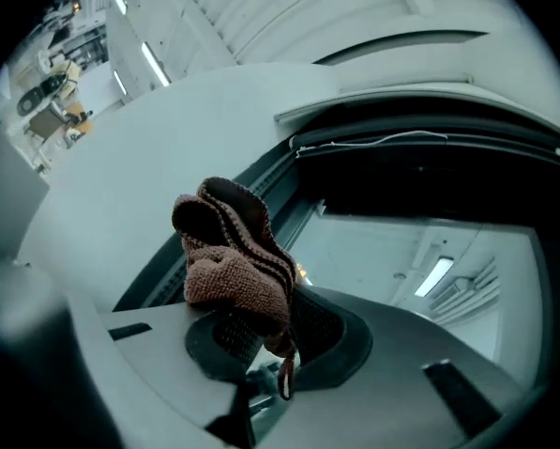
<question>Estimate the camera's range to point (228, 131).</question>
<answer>Somewhere near 26.2 centimetres.</answer>
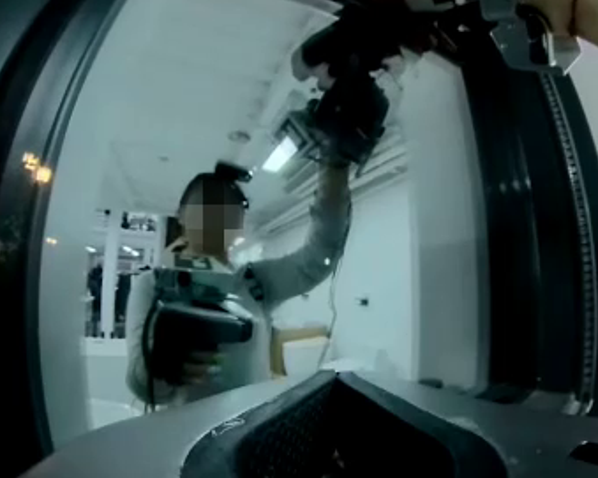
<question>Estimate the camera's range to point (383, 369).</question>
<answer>Somewhere near 267.1 centimetres.</answer>
